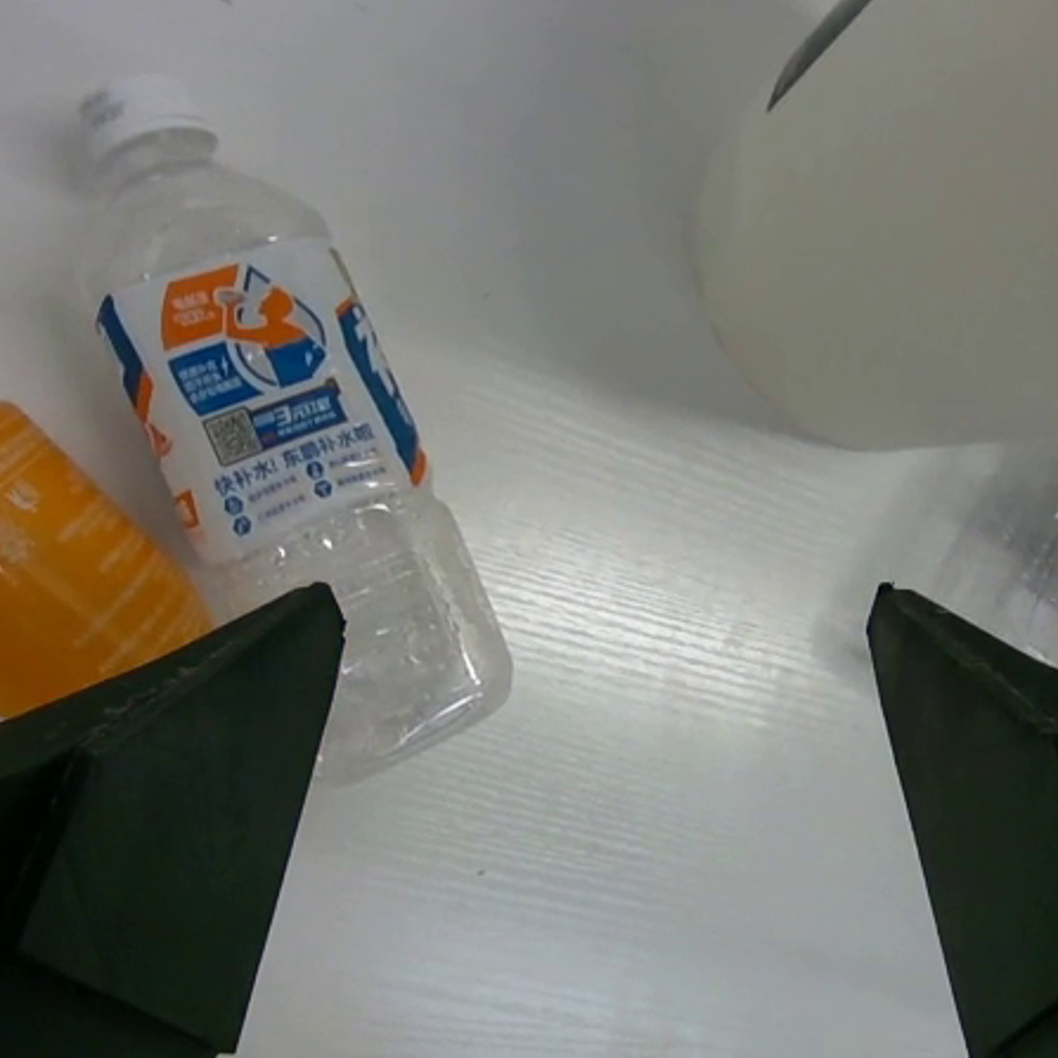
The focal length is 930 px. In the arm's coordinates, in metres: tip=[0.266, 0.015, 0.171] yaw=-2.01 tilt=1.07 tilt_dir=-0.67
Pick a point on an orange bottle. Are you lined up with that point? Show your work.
Orange bottle: pixel (15, 573)
Where the gripper would land if lowered vertically: (458, 618)
Error right in the picture ≈ -0.100 m
Error up in the picture ≈ 0.010 m
Picture right, in the arm's axes = (cos(yaw), sin(yaw)) = (cos(-2.01), sin(-2.01)) = (-0.425, -0.905)
Picture up, in the arm's axes = (-sin(yaw), cos(yaw)) = (0.905, -0.425)
Move = error right · picture right + error up · picture up = -0.100 · (-0.425, -0.905) + 0.010 · (0.905, -0.425) = (0.052, 0.086) m
New position = tip + move = (0.266, 0.015) + (0.052, 0.086) = (0.318, 0.101) m
Length of the move = √(0.052² + 0.086²) = 0.100 m
Lined up (within 0.02 m)? 0.100 ≥ 0.02, so no
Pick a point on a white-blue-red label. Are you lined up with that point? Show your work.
White-blue-red label: pixel (263, 394)
Where the gripper would land if lowered vertically: (458, 618)
Error right in the picture ≈ -0.050 m
Error up in the picture ≈ 0.055 m
Picture right, in the arm's axes = (cos(yaw), sin(yaw)) = (cos(-2.01), sin(-2.01)) = (-0.425, -0.905)
Picture up, in the arm's axes = (-sin(yaw), cos(yaw)) = (0.905, -0.425)
Move = error right · picture right + error up · picture up = -0.050 · (-0.425, -0.905) + 0.055 · (0.905, -0.425) = (0.071, 0.022) m
New position = tip + move = (0.266, 0.015) + (0.071, 0.022) = (0.337, 0.037) m
Length of the move = √(0.071² + 0.022²) = 0.074 m
Lined up (within 0.02 m)? 0.074 ≥ 0.02, so no
